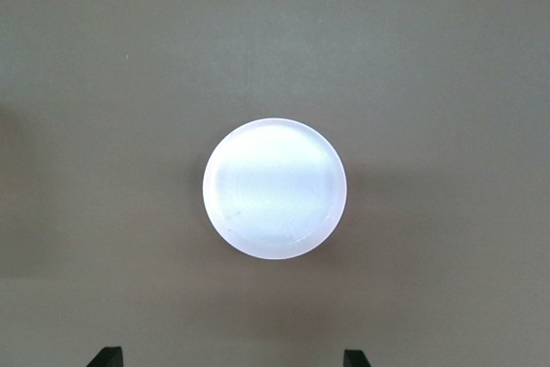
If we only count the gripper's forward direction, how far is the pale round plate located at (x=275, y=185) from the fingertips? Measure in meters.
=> 0.34 m from the fingertips.
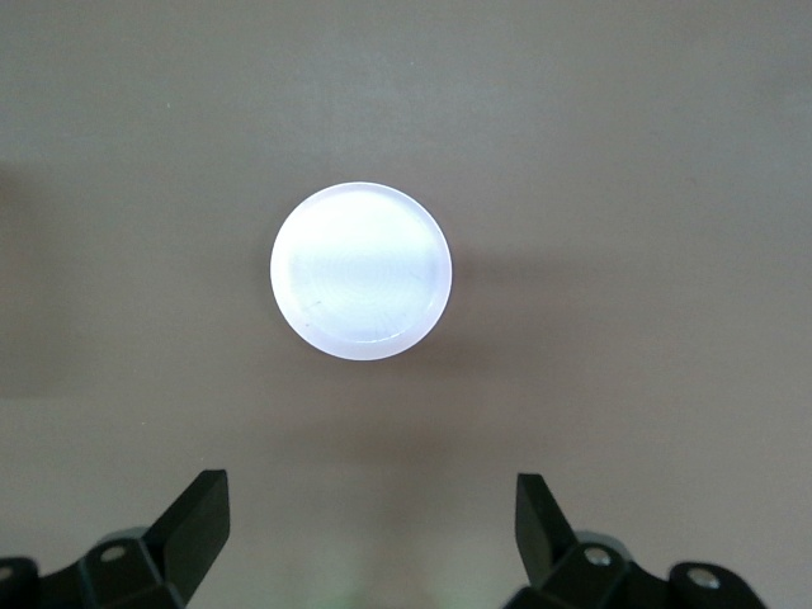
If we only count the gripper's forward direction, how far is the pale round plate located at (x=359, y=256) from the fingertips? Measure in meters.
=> 0.35 m from the fingertips.
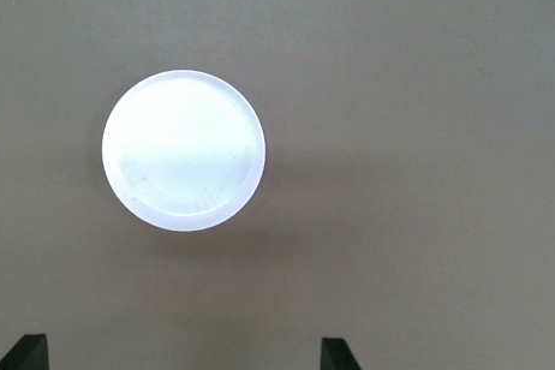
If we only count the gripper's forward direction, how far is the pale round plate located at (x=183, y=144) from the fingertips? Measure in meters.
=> 0.38 m from the fingertips.
